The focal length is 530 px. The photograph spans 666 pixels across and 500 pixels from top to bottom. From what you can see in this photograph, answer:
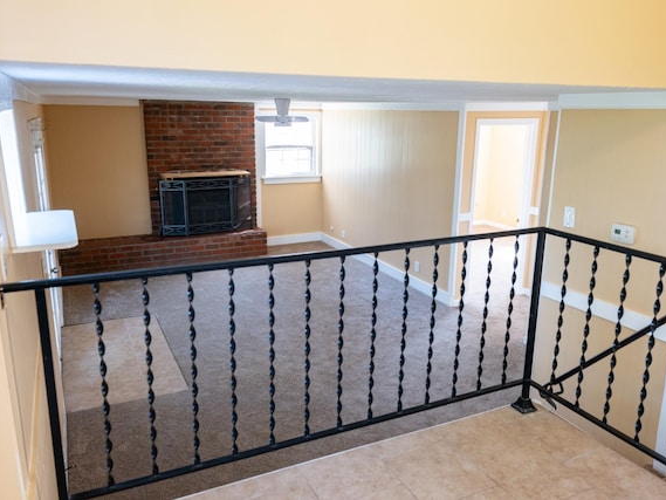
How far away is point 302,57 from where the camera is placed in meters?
1.56

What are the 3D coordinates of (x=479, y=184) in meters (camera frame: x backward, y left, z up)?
(-10.16, -2.83, 1.27)

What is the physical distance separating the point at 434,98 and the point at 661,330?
276 cm

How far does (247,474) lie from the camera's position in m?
3.32

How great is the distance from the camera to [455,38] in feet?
5.91

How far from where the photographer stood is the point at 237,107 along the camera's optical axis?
794 cm

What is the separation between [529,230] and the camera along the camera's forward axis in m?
2.55

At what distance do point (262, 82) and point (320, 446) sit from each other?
2.57 meters

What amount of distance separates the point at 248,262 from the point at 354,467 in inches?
39.5

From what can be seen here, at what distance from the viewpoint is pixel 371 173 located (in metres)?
7.69

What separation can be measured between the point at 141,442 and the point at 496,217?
8.10m

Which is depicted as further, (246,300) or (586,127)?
(246,300)

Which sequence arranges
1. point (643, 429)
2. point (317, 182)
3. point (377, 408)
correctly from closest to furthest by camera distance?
point (643, 429)
point (377, 408)
point (317, 182)

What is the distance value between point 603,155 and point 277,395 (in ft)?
9.65

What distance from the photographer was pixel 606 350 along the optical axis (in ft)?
10.6

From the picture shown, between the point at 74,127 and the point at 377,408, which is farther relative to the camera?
the point at 74,127

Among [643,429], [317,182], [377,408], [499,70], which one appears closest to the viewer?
[499,70]

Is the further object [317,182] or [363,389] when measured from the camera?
[317,182]

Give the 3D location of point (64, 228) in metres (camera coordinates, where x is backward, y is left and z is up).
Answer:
(-1.97, 1.00, 0.08)

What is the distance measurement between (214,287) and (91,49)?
572 centimetres

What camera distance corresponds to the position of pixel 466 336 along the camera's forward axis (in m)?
5.41

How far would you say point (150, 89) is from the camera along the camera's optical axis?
114 inches

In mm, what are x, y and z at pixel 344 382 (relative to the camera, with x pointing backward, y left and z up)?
(-4480, -100, -1128)
